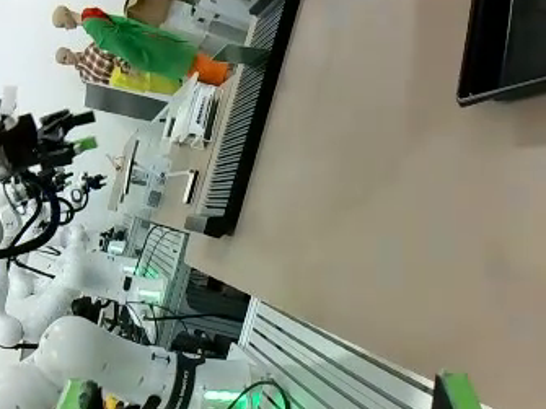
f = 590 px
Who's closer to the camera, the surface at (377, 168) or the surface at (364, 41)? Answer: Comparing the surface at (377, 168) with the surface at (364, 41), the nearer to the camera is the surface at (377, 168).
How distant is the surface at (261, 367) from the surface at (377, 168)? Use cm. Answer: Measured point to point, the surface at (377, 168) and the surface at (261, 367) are 60.8 cm apart.
Can you estimate how far the surface at (51, 370) is from the surface at (364, 41)? Use cm. Answer: The surface at (364, 41) and the surface at (51, 370) are 72.8 cm apart.
What's the distance from my viewpoint to the surface at (51, 370)? Use cm. Answer: The surface at (51, 370) appears at a camera distance of 92.9 cm.
